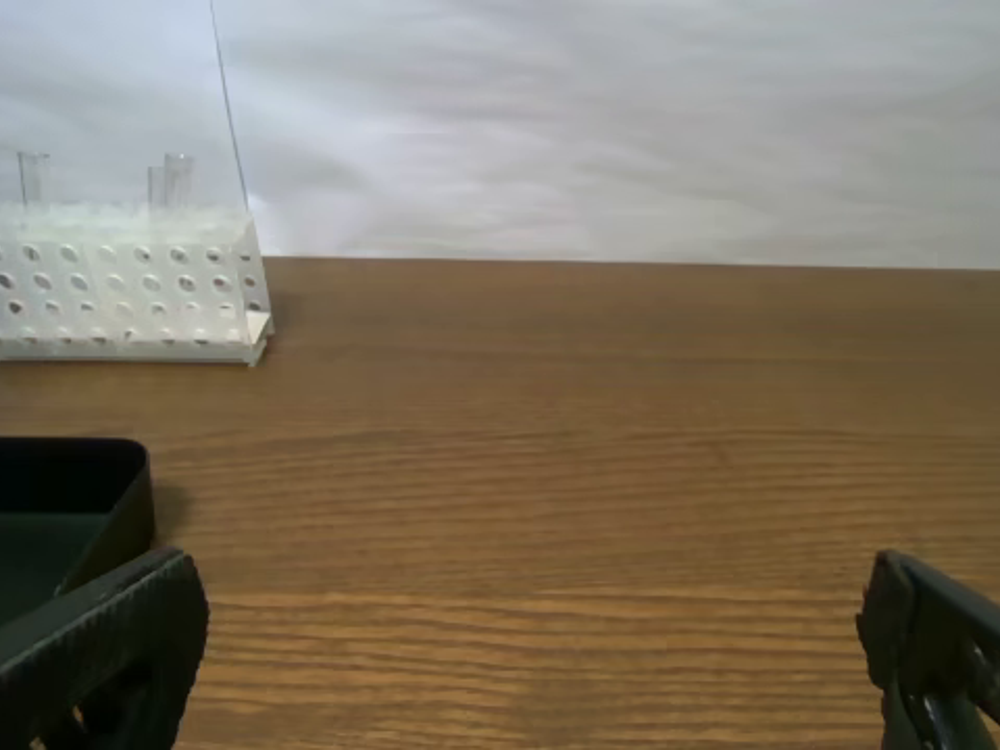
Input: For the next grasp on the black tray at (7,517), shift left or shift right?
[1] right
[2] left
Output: [2] left
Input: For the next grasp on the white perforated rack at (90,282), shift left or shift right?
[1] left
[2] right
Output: [1] left
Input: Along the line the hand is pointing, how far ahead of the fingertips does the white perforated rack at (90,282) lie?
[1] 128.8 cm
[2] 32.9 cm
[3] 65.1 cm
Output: [2] 32.9 cm
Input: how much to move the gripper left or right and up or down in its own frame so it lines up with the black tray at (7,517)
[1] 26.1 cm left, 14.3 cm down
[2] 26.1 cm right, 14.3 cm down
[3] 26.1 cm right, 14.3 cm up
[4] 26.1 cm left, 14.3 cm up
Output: [1] 26.1 cm left, 14.3 cm down
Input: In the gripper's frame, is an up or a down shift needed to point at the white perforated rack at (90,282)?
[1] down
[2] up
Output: [1] down
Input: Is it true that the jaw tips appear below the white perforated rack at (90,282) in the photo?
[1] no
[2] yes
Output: [2] yes
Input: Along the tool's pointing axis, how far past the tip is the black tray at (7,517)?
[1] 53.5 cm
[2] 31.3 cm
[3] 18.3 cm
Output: [3] 18.3 cm
